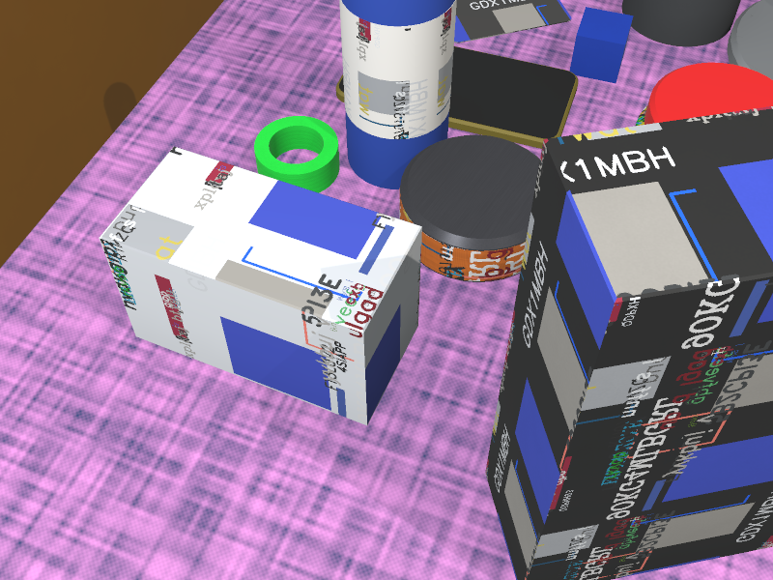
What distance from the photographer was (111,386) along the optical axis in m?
0.47

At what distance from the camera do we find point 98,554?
416 mm

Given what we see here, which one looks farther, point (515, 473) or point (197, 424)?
point (197, 424)

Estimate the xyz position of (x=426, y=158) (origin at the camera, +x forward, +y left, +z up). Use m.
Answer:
(0.517, -0.022, 0.073)

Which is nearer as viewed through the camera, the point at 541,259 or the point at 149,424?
the point at 541,259

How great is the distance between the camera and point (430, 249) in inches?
19.54

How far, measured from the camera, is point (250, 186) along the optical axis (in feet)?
1.45

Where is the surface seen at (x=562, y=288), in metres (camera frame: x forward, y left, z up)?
(0.275, -0.052, 0.000)

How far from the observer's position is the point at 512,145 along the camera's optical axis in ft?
1.72

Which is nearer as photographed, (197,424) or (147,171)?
(197,424)

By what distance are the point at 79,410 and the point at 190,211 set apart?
0.381ft

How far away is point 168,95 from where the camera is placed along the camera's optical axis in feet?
1.98

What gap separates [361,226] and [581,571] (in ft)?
0.58

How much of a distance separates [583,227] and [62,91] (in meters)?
0.66

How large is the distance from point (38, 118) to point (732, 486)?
63.8cm

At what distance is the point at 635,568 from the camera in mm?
403

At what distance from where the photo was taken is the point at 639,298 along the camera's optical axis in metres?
0.24
